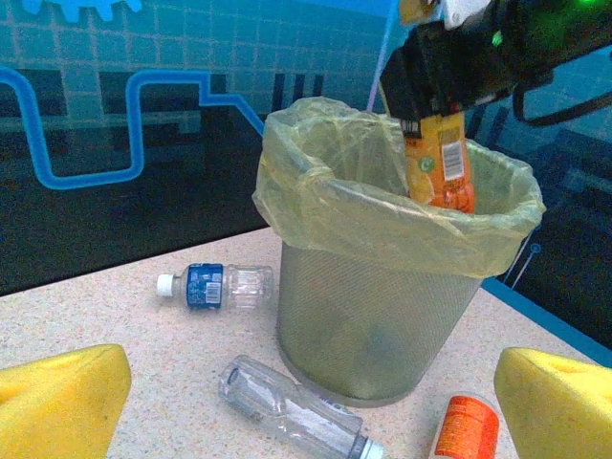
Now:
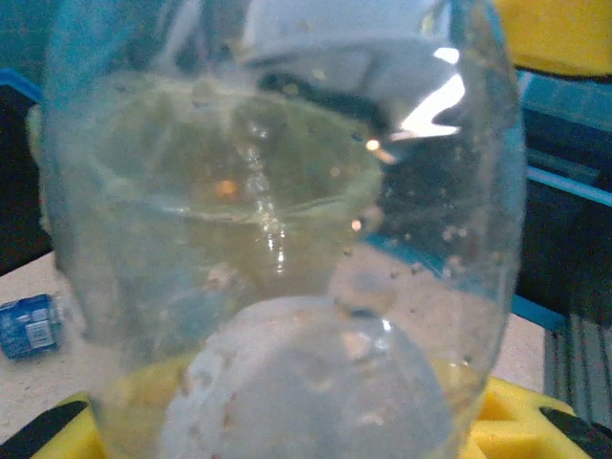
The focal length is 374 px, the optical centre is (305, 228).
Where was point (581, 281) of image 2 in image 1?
out of view
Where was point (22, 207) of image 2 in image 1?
[216, 197]
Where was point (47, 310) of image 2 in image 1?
[221, 275]
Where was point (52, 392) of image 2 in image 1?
[210, 341]
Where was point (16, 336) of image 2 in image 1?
[198, 288]
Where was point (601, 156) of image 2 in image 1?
out of view
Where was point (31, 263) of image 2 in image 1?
[208, 243]
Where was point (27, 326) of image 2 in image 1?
[207, 283]
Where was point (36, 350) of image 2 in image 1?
[207, 304]
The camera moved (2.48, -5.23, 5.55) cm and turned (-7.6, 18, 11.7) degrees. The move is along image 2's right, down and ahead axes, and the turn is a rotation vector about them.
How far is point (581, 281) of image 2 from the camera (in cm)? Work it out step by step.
Same point in image 1: out of view, so can't triangulate
Depth ≈ 59.9 cm
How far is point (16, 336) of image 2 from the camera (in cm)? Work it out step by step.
Same point in image 1: (198, 288)
Lens distortion: small
Corrected for the turn = (198, 288) rotated by (7.6, -18, -11.7) degrees = (70, 279)
Parallax in y = 279 - 336 = -57 px
Pixels from centre = 279 - 228 = 51 px
Depth = (focal length · move down - pixels from centre · move ahead) / parallax = (374 · (-5.23) - 51 · 5.55) / (-57) = (-1956.02 - 283.05) / (-57) = -2239.07 / (-57) = 39.3 cm
